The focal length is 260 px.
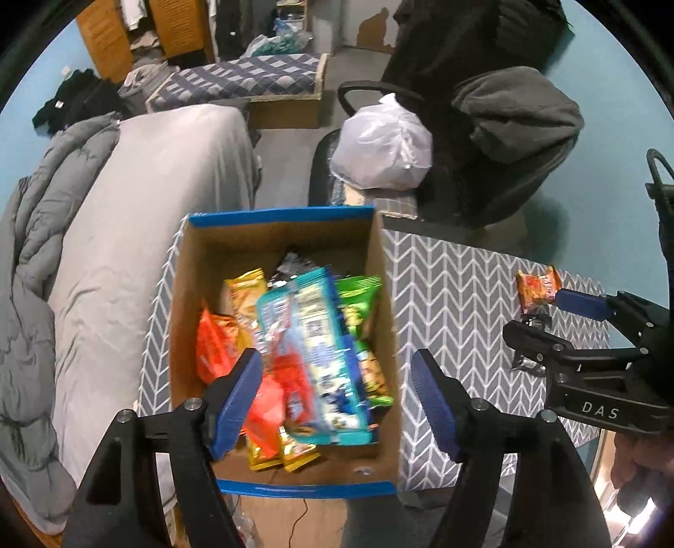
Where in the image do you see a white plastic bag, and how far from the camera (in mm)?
[383, 148], 538 mm

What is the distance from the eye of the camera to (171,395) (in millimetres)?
201

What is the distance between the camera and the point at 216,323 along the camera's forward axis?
0.253 metres

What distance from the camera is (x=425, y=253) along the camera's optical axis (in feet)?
1.255

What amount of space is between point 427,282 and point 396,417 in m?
0.214

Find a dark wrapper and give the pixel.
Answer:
[533,325]

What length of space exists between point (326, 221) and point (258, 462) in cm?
28.6

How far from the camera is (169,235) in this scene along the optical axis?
66.1 centimetres

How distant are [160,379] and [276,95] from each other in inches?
55.61

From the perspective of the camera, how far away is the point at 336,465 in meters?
0.261

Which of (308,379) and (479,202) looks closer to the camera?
(308,379)

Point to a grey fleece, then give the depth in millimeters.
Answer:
[518,114], 331 millimeters

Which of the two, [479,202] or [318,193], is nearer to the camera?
[479,202]

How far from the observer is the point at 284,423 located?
0.223 m

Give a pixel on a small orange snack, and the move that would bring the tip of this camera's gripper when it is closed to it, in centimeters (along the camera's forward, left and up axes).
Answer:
(537,287), offset (19.9, -33.3, 2.9)

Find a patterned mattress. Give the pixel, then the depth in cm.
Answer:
(240, 84), 102.3 cm

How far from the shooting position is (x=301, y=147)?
1329 mm

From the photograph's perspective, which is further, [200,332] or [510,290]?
[510,290]

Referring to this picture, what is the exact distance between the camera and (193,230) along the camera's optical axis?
0.903ft

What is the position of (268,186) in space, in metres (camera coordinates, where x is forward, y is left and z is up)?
(1.234, 0.345, 0.502)

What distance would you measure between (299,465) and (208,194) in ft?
2.882

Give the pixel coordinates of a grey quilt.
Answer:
(28, 295)

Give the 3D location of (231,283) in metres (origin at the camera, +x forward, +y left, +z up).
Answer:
(0.260, 0.111, 0.000)
